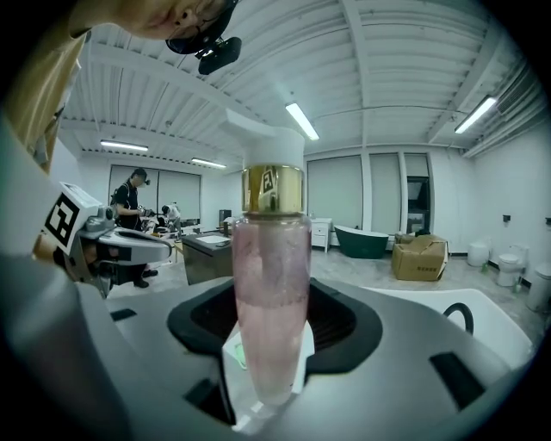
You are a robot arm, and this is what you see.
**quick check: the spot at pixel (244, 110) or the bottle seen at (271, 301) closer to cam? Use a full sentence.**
Of the spot at pixel (244, 110) and the bottle seen at (271, 301), nearest the camera position is the bottle seen at (271, 301).

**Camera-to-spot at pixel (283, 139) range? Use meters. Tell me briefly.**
The spot at pixel (283, 139) sits 0.08 metres from the camera.

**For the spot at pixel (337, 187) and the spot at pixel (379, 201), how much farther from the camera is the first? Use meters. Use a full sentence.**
The depth gap between the spot at pixel (379, 201) and the farther spot at pixel (337, 187) is 0.58 metres.

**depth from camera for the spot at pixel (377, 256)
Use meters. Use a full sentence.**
The camera depth at the spot at pixel (377, 256) is 2.38 metres.

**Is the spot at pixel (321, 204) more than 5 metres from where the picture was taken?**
no

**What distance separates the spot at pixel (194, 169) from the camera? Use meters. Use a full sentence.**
The z-distance from the camera to the spot at pixel (194, 169) is 4.73 metres.

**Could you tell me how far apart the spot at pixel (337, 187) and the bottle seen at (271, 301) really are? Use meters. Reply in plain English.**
Straight-line distance, the spot at pixel (337, 187) to the bottle seen at (271, 301): 3.80 metres.

